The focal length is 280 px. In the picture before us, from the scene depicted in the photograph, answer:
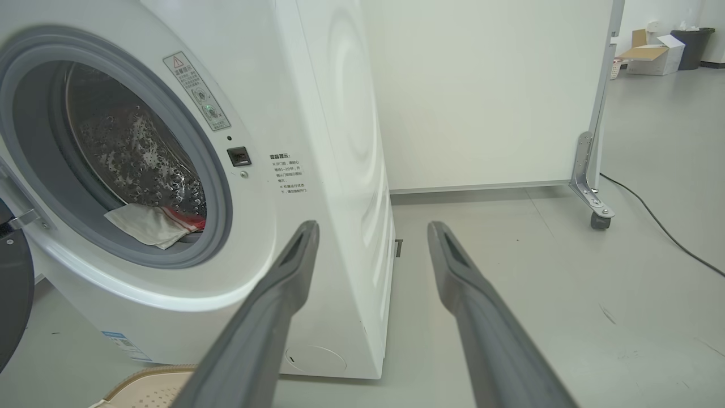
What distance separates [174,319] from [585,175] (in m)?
1.165

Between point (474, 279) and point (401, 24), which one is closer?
point (474, 279)

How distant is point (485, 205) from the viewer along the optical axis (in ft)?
3.253

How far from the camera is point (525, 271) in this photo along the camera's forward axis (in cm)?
70.9

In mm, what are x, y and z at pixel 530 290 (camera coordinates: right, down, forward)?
(408, 158, 659)

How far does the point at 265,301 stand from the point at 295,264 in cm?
1.6

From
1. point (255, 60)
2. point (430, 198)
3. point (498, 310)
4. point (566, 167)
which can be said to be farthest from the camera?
point (430, 198)

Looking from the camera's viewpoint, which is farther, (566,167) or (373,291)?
(566,167)

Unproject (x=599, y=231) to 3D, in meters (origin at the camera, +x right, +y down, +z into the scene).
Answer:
(0.691, 0.019, 0.779)

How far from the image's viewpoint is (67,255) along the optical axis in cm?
46.0

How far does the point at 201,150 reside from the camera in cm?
31.5

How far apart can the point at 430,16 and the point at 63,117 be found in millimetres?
803

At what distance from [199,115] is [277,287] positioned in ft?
0.974

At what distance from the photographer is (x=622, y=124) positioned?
140.8cm

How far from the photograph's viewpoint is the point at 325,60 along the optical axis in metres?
0.324

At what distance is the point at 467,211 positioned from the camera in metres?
0.982

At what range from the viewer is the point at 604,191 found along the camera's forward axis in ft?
3.072

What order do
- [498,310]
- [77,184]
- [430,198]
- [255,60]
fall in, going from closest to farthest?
[498,310]
[255,60]
[77,184]
[430,198]

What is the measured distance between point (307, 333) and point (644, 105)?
232.8 cm

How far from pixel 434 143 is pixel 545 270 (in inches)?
19.19

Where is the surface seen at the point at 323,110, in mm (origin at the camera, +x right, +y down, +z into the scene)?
(-43, -127, 307)

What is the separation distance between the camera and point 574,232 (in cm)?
79.5

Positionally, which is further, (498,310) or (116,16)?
(116,16)
